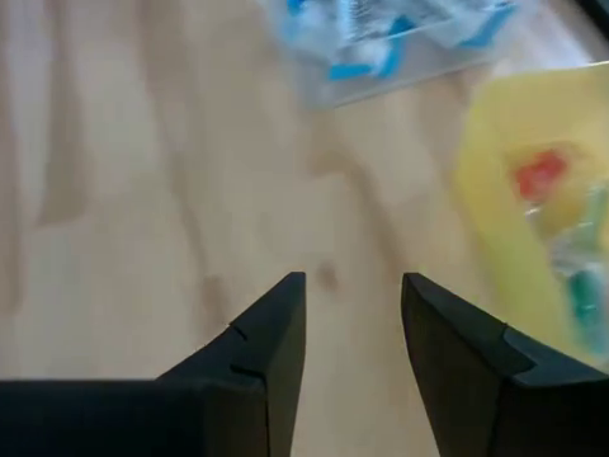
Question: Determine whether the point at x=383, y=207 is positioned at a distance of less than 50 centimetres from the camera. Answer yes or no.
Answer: yes

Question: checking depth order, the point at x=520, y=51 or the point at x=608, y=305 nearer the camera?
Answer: the point at x=608, y=305

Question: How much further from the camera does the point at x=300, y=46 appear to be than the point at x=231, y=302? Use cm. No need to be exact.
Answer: 6 centimetres

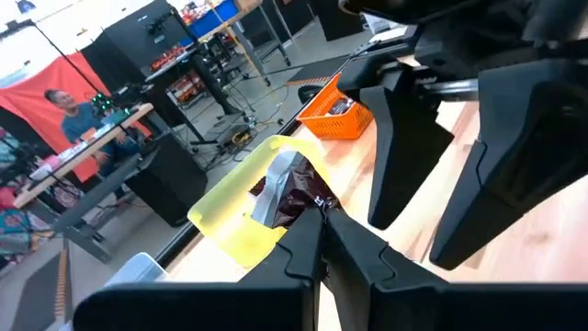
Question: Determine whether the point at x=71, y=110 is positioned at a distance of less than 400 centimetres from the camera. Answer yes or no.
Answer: yes

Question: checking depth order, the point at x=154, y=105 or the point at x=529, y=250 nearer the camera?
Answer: the point at x=529, y=250

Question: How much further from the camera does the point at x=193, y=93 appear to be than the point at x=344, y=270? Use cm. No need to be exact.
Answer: 519 centimetres

